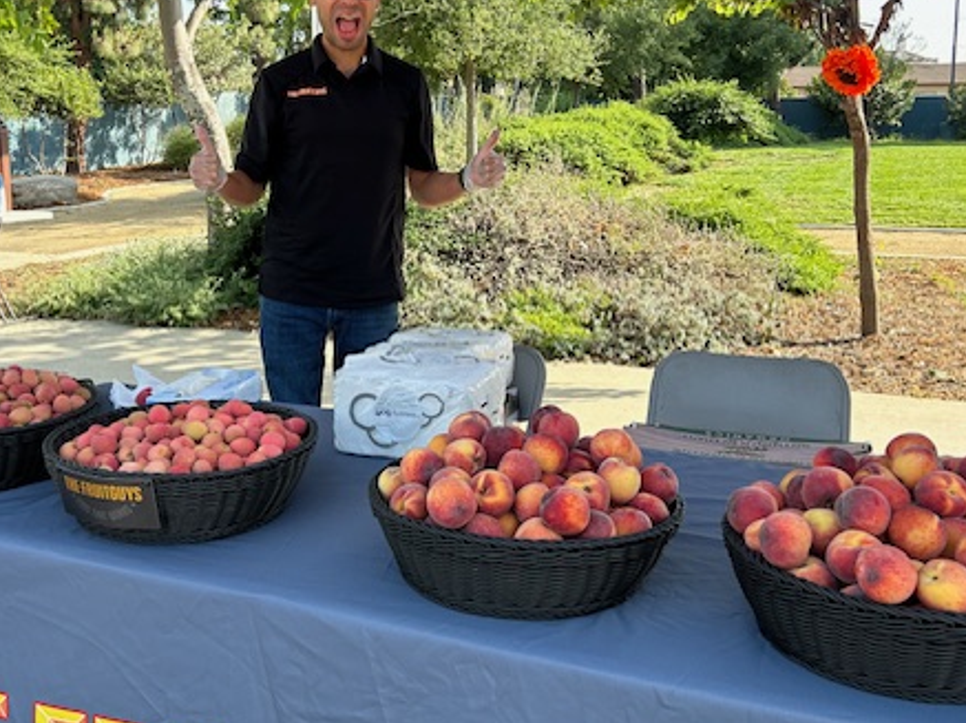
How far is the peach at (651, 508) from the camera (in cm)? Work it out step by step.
Edge pixels: (634, 497), (668, 518)
Physical span ≈ 5.8 cm
Apparent span = √((668 − 634)² + (518 − 497)²) = 40 px
Focal length ≈ 1070 px
Depth = focal length × physical span ÷ apparent span = 1070 × 5.8 ÷ 40 = 155.2 cm
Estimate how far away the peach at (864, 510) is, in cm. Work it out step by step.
Edge pixels: (834, 510), (893, 510)
Physical span ≈ 7.6 cm
Apparent span = 893 − 834 = 59 px
Depth = focal length × physical span ÷ apparent span = 1070 × 7.6 ÷ 59 = 137.8 cm
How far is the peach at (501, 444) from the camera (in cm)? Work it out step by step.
Edge pixels: (482, 444), (523, 444)
Physical span ≈ 6.4 cm
Apparent span = 523 − 482 = 41 px
Depth = focal length × physical span ÷ apparent span = 1070 × 6.4 ÷ 41 = 167.0 cm
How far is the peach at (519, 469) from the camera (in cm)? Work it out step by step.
Edge pixels: (509, 450), (538, 482)
Physical span ≈ 6.4 cm
Apparent span = √((538 − 509)² + (482 − 450)²) = 43 px
Depth = focal length × physical span ÷ apparent span = 1070 × 6.4 ÷ 43 = 159.3 cm
